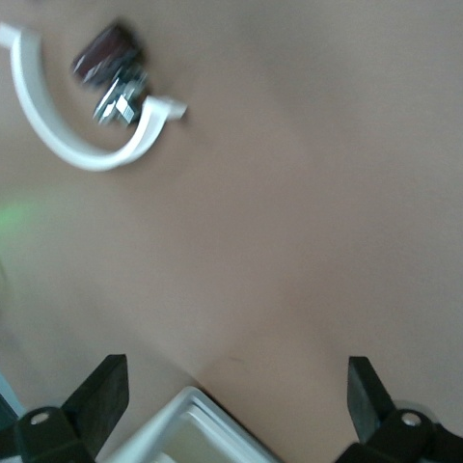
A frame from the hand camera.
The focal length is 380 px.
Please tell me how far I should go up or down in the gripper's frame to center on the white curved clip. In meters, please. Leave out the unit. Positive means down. -0.225
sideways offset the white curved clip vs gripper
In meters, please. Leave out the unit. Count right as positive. -0.213
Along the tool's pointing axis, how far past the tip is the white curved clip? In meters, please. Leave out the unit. 0.197
